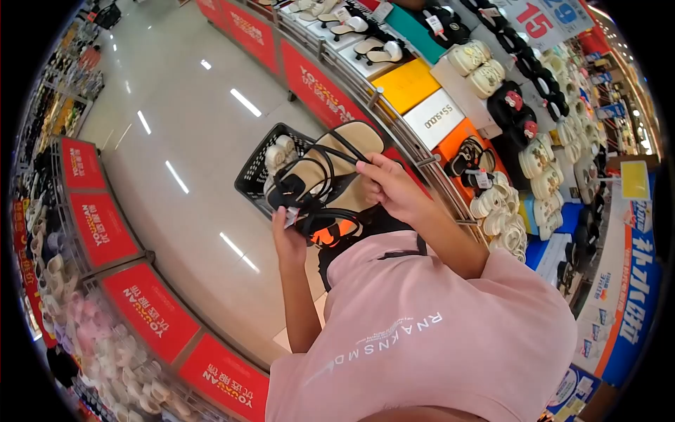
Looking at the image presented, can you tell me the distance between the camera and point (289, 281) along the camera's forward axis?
419 millimetres

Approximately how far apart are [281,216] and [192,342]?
1.395 metres

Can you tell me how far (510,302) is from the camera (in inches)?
6.54

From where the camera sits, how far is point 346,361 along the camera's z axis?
0.216 meters

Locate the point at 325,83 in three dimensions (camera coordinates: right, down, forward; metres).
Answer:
(-0.062, -0.578, 0.852)

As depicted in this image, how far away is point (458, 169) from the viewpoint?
632 mm

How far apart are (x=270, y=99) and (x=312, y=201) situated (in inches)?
62.27

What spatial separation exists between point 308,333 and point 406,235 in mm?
361

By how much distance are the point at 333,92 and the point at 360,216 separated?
56.1cm

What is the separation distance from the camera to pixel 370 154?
346 mm

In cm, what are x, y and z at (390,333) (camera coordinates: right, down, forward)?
(6.2, 14.5, 22.4)

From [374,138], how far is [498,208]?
23.62 inches

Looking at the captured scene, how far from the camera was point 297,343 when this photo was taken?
0.412 meters

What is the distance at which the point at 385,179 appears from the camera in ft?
1.017

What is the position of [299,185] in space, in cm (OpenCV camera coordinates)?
(-7.0, -4.7, 38.1)

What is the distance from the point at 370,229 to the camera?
0.871m

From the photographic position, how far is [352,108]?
0.845m
